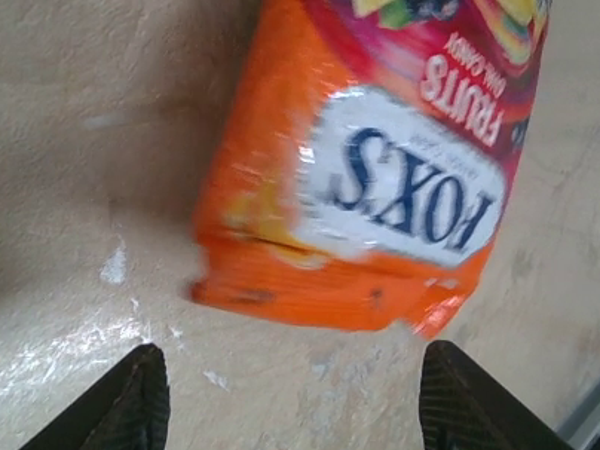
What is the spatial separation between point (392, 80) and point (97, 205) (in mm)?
69

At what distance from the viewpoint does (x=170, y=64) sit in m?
0.120

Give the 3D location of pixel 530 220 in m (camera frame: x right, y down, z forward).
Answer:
(0.109, -0.002, 0.275)

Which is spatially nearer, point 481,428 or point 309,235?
point 481,428

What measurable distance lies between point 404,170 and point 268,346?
0.061 m

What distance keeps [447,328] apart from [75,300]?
0.523 feet

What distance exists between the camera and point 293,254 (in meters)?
0.128

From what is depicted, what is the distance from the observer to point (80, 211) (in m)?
0.113

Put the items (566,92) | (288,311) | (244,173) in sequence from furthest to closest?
1. (566,92)
2. (288,311)
3. (244,173)

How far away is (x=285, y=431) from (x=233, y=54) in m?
0.109

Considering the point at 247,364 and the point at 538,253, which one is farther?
the point at 538,253

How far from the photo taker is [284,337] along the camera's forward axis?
0.540 ft

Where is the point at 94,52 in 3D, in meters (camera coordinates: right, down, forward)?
(-0.040, -0.033, 0.108)

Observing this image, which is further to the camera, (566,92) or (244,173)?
(566,92)

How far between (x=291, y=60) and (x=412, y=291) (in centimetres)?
8.2

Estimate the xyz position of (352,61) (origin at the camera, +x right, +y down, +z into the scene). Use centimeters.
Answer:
(1.1, -3.5, 12.0)

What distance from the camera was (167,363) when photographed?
0.449 feet

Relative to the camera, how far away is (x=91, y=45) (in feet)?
0.350

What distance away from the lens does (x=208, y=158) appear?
13.3 cm

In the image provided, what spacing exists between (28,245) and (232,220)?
0.127 feet

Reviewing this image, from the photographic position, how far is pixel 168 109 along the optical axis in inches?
4.81

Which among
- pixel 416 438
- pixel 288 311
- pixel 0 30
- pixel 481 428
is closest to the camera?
pixel 481 428

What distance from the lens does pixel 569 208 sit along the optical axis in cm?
30.8
